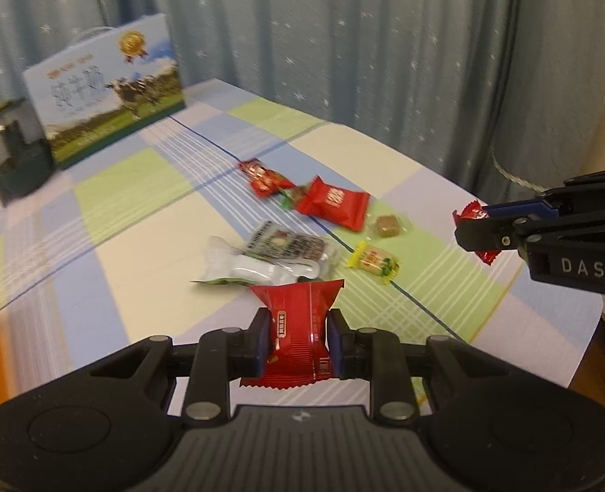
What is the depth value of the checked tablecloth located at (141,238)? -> The checked tablecloth located at (141,238) appears at a camera distance of 34.5cm.
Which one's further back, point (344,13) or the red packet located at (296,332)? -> Between point (344,13) and the red packet located at (296,332), the one lying at greater depth is point (344,13).
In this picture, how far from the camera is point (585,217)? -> The camera's distance to point (585,217) comes out to 10.4cm.
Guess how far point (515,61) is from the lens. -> The camera's distance to point (515,61) comes out to 85.5cm.
